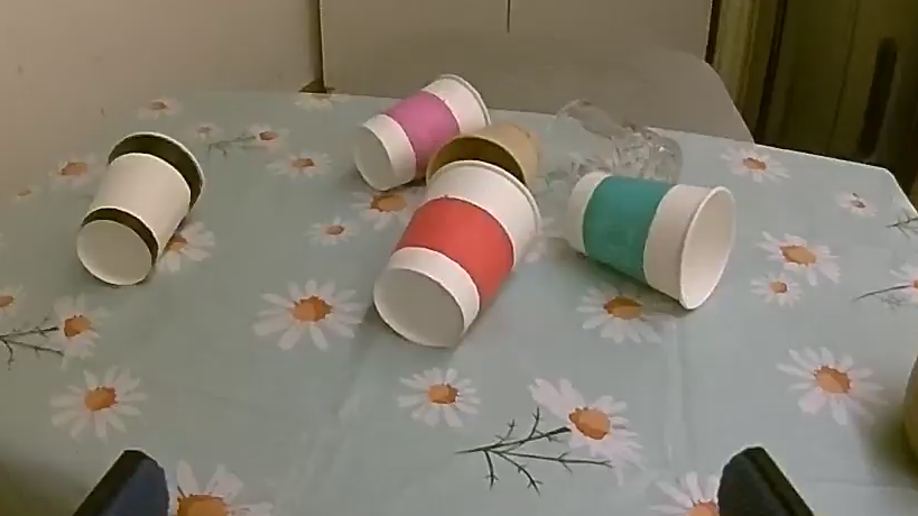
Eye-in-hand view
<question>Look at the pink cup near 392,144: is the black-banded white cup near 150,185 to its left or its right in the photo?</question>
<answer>Left</answer>
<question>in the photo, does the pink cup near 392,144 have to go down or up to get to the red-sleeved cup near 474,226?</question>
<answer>Down</answer>
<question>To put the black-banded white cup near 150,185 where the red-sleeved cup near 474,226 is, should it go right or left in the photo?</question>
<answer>Right</answer>
